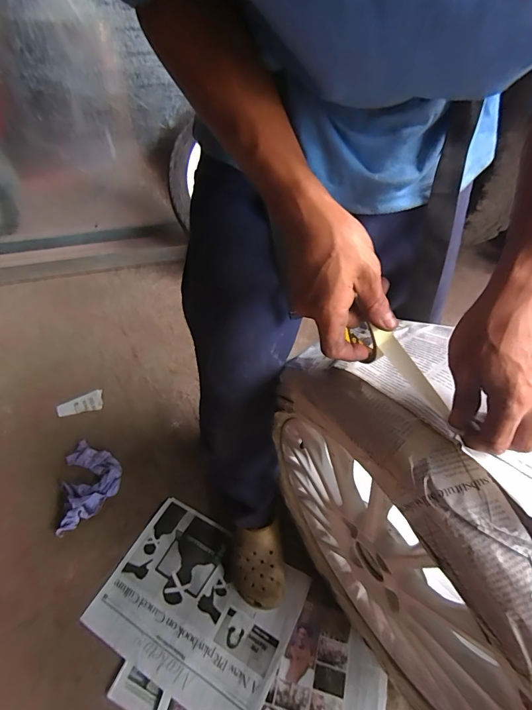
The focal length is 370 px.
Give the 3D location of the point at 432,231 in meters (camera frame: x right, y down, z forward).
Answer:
(0.187, -0.139, 0.419)

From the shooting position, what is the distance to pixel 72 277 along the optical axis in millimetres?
1576

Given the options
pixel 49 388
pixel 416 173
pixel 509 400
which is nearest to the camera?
pixel 509 400

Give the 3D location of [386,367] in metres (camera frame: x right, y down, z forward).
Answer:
(0.121, 0.013, 0.375)

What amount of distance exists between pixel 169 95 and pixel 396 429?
5.358ft

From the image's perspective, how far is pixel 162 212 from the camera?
66.50 inches

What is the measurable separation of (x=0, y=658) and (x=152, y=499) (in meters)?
0.374

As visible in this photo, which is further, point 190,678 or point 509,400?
point 190,678

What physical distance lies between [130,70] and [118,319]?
92.0cm

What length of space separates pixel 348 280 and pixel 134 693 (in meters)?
0.814

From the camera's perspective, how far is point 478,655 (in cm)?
36.8

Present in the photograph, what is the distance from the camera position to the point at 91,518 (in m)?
0.864

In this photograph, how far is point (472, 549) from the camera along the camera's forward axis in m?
0.269

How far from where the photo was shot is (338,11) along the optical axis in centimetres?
19.0

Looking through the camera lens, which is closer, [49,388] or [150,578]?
[150,578]

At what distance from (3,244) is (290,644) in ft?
5.872

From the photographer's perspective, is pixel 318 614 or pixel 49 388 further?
pixel 49 388

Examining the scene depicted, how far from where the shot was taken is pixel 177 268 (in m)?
1.641

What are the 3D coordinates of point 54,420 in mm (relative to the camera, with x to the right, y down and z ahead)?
(-613, 189, 1082)

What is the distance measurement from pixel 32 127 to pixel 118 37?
18.12 inches

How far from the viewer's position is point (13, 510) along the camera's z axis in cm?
90.9

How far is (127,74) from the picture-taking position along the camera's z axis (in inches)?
54.54

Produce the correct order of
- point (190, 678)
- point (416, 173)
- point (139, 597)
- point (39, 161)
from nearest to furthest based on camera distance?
point (416, 173) → point (190, 678) → point (139, 597) → point (39, 161)
